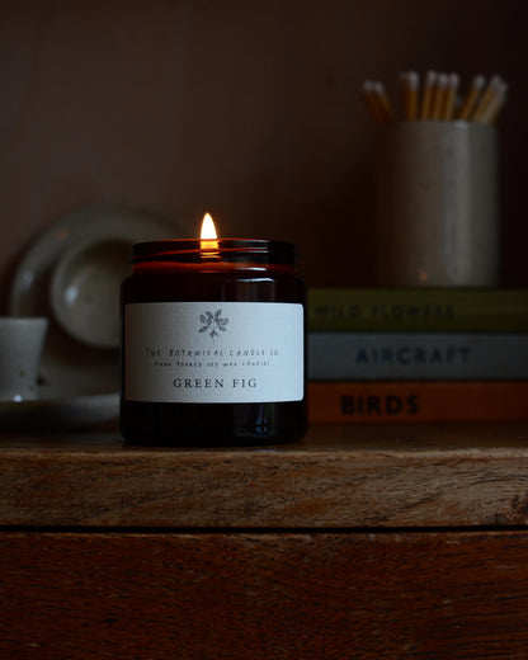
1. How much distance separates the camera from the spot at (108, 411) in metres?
About 0.538 m.
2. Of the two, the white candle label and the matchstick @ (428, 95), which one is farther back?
The matchstick.
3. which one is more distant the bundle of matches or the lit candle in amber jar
The bundle of matches.
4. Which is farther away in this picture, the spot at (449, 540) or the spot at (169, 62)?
The spot at (169, 62).
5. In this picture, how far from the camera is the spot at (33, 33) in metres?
About 0.698 m.
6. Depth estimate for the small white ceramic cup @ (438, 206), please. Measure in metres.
About 0.618 m.
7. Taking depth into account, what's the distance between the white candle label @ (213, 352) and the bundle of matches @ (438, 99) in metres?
About 0.222 m.
